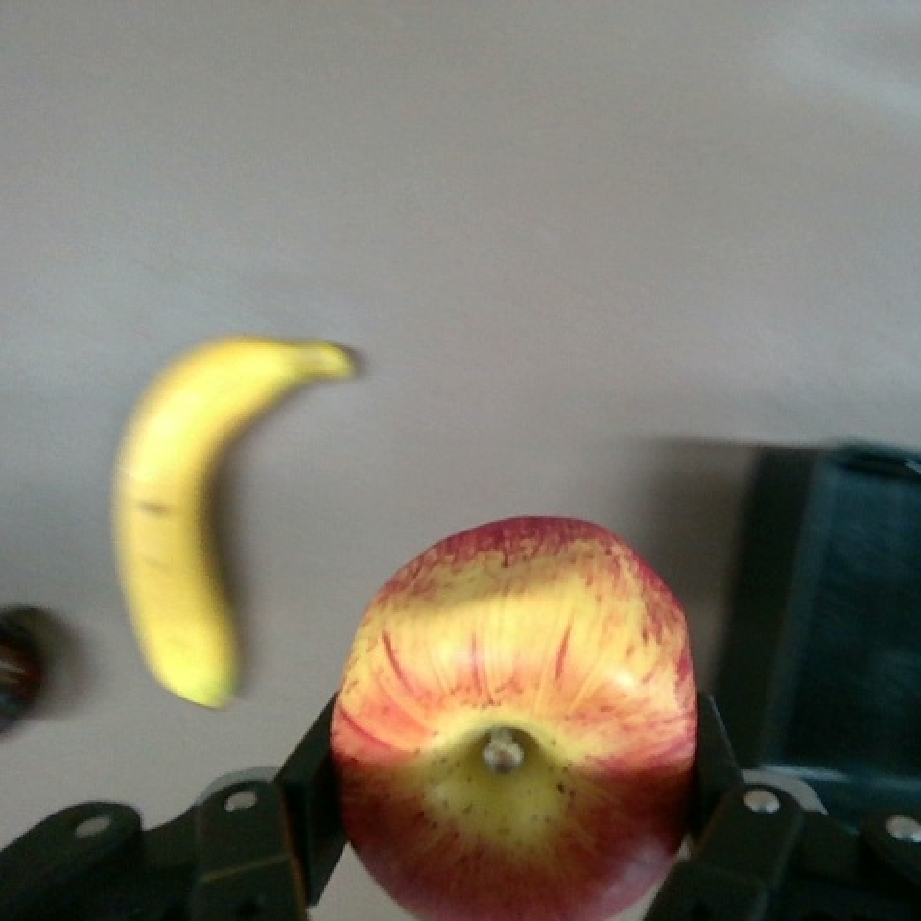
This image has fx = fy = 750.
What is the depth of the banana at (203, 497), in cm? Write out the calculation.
Physical size ≈ 16.5 cm
Edge pixels: (144, 656), (263, 338)
Apparent size = √((263 − 144)² + (656 − 338)²) = 340 px
Depth = focal length × physical size ÷ apparent size = 750 × 16.5 ÷ 340 = 36.4 cm
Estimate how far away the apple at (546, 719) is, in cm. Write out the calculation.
Physical size ≈ 6.3 cm
Edge pixels: (332, 719), (695, 719)
Apparent size = 695 − 332 = 363 px
Depth = focal length × physical size ÷ apparent size = 750 × 6.3 ÷ 363 = 13.0 cm
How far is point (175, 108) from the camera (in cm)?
35.6
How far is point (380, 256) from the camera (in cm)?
37.3
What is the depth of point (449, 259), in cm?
37.7
